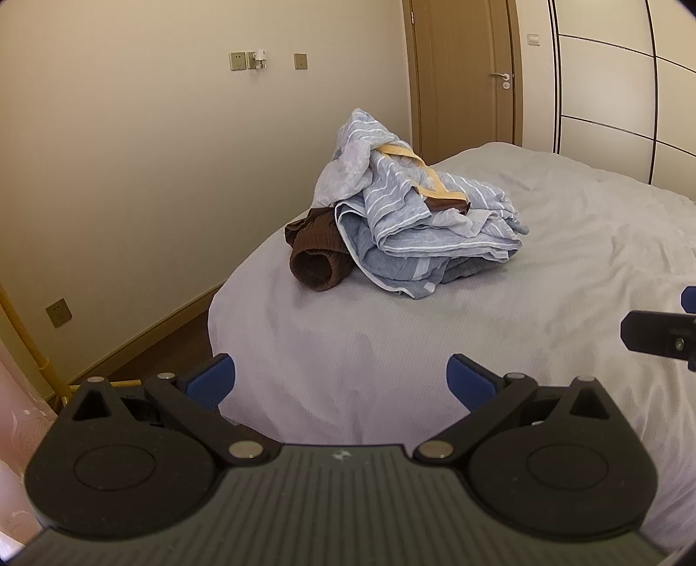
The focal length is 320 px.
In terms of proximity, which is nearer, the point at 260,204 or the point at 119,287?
the point at 119,287

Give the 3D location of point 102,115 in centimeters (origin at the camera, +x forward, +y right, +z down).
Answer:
(88.1, -95.5, -65.4)

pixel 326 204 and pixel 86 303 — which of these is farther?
pixel 86 303

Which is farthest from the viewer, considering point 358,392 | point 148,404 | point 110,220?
point 110,220

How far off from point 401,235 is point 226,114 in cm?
133.5

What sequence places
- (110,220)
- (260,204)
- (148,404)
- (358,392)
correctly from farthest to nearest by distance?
(260,204)
(110,220)
(358,392)
(148,404)

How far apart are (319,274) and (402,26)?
8.433 ft

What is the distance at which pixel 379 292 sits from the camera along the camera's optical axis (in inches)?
16.54

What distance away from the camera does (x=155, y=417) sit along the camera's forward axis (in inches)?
2.95

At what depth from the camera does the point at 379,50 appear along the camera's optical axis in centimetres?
189.2

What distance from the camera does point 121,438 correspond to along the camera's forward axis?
0.055m

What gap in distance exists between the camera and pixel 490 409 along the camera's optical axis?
0.073m

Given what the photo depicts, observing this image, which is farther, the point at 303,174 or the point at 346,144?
the point at 303,174

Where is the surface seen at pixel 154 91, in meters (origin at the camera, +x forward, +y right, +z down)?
(1.007, -0.791, -0.793)

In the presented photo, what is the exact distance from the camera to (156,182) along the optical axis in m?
1.196

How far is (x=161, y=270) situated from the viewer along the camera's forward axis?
1.370 m

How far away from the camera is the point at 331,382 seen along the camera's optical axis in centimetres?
38.6

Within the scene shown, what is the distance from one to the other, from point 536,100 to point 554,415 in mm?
2529

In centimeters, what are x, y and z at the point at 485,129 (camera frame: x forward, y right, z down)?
(211.4, 106.6, -116.1)

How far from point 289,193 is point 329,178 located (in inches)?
55.26

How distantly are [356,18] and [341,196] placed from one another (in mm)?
2022

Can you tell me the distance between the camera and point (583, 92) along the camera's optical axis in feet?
4.930

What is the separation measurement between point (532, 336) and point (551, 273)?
17.8cm
